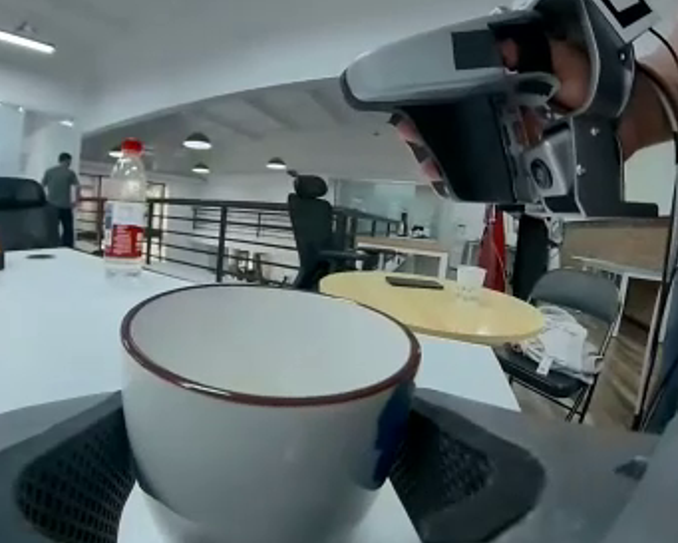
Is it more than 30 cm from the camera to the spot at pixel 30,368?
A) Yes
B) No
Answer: B
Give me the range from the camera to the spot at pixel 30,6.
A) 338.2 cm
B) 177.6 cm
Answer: B
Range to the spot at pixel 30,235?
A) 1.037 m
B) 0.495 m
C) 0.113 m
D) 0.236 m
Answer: A
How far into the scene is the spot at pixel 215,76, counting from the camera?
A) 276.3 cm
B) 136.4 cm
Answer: A
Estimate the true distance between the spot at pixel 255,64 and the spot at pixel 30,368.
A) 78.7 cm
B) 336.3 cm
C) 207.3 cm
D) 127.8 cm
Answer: B
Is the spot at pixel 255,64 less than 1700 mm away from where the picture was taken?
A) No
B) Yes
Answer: A
